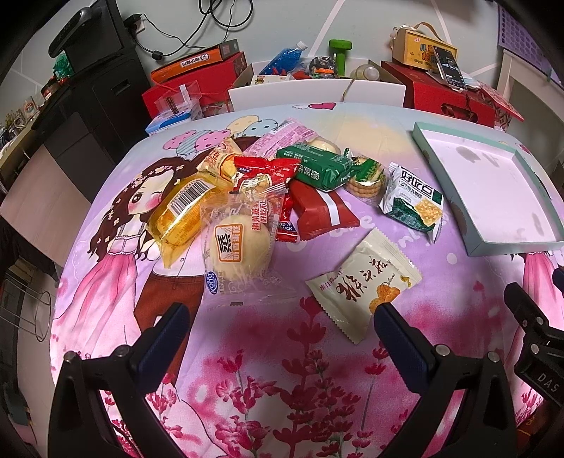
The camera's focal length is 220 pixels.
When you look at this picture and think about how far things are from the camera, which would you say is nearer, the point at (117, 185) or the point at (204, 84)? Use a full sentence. Measured from the camera, the closer of the point at (117, 185) and the point at (204, 84) is the point at (117, 185).
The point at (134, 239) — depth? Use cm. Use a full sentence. The camera is separated from the point at (134, 239) by 23.9 cm.
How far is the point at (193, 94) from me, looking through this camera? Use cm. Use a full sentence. The estimated depth of the point at (193, 94) from the camera is 47.7 cm.
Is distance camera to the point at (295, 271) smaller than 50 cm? yep
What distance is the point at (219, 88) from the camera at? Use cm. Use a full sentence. The camera is separated from the point at (219, 88) by 47.4 cm.
